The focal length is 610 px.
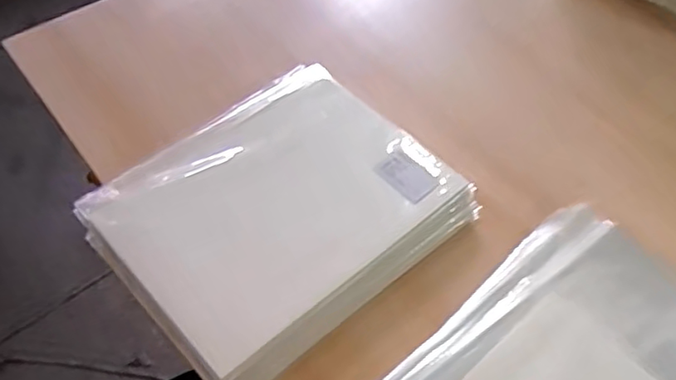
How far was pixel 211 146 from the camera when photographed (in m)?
0.632

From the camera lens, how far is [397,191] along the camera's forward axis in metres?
0.594

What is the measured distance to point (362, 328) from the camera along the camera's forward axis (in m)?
0.542

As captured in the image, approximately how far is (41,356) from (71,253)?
49.5 cm

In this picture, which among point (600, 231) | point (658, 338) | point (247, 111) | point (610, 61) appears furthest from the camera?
point (610, 61)

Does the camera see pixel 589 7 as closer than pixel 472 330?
No

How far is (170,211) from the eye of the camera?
60.4 cm

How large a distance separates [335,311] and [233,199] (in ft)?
0.546

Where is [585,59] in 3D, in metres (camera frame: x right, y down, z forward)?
(0.337, -0.177, 0.848)

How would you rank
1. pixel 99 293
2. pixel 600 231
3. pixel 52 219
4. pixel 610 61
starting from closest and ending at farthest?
1. pixel 600 231
2. pixel 610 61
3. pixel 99 293
4. pixel 52 219

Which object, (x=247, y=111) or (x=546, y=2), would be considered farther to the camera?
(x=546, y=2)

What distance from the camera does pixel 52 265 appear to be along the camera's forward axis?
71.83 inches

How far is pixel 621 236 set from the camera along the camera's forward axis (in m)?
0.566

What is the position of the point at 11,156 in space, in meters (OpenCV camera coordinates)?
(-0.999, -0.100, 1.870)

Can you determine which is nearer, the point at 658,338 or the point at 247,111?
the point at 658,338

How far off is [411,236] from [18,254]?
5.381 feet

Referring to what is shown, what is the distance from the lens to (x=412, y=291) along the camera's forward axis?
1.837 feet

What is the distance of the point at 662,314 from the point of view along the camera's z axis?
0.513 m

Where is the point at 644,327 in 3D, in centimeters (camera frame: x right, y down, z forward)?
(25.7, 11.6, 50.6)

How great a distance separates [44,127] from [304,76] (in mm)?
1426

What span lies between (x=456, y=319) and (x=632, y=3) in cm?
56.4

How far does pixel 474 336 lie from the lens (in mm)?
525

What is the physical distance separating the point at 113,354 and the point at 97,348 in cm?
4.2
